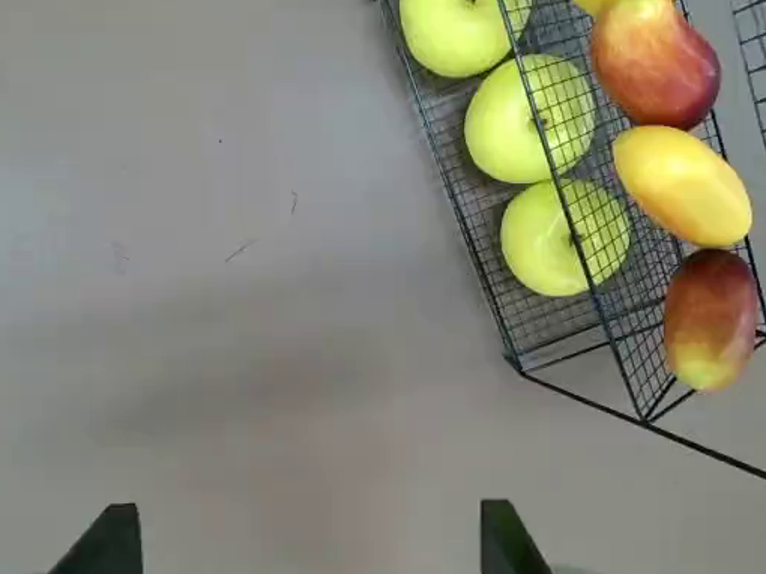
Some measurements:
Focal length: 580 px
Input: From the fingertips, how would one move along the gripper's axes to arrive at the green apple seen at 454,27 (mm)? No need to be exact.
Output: 94 millimeters right, 239 millimeters up and 346 millimeters forward
